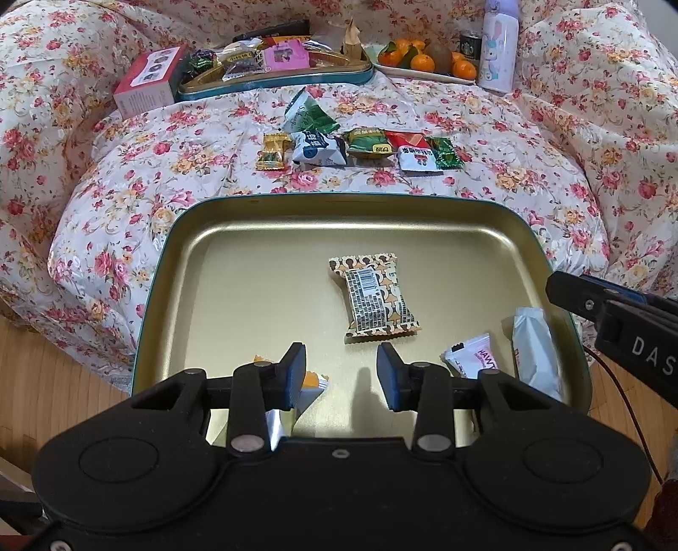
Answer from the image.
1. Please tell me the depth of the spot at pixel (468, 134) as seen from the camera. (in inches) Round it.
14 in
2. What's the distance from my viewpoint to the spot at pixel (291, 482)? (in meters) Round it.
0.05 m
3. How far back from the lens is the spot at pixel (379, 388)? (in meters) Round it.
0.20 m
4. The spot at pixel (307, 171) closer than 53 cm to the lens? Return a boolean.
True
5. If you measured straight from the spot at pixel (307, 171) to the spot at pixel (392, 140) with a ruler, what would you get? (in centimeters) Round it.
10 cm
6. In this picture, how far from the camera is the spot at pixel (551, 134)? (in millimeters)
379 mm
